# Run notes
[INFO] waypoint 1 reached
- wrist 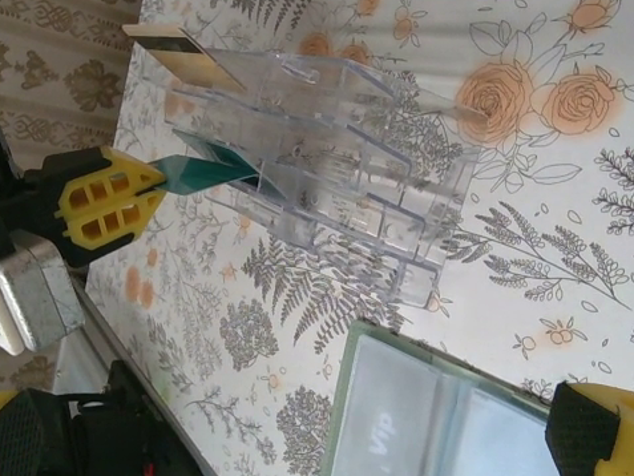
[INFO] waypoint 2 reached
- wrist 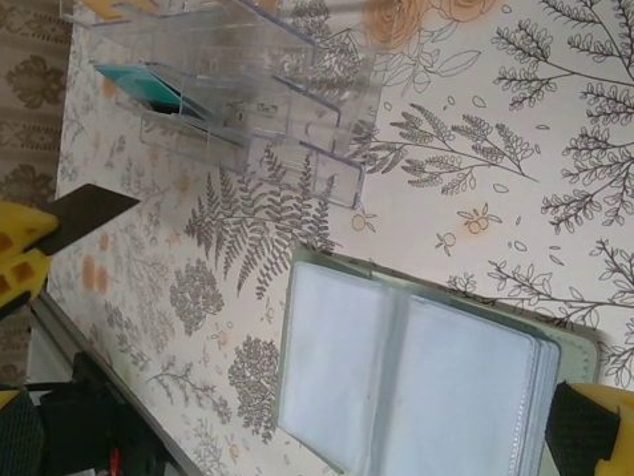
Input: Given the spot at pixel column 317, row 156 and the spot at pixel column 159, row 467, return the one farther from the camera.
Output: the spot at pixel column 159, row 467
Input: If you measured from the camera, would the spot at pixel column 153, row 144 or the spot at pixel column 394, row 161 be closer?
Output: the spot at pixel column 394, row 161
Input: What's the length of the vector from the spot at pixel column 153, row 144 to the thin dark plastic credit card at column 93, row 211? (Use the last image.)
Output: 0.161 meters
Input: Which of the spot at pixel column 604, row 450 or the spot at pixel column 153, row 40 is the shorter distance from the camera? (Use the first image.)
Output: the spot at pixel column 604, row 450
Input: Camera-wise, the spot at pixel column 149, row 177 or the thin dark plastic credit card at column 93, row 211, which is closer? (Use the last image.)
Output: the thin dark plastic credit card at column 93, row 211
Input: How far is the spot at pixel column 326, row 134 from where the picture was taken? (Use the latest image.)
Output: 0.277 meters
